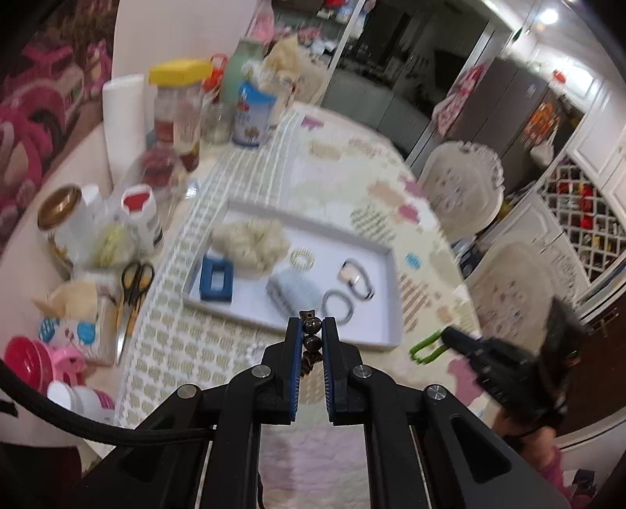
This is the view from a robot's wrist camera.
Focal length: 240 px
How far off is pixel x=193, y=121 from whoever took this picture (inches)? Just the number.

14.9

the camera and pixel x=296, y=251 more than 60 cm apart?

No.

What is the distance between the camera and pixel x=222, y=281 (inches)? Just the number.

13.6

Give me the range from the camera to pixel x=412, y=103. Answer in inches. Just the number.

97.3

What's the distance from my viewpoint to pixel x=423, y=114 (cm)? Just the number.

215.9

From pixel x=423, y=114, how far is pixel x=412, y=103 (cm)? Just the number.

51.2

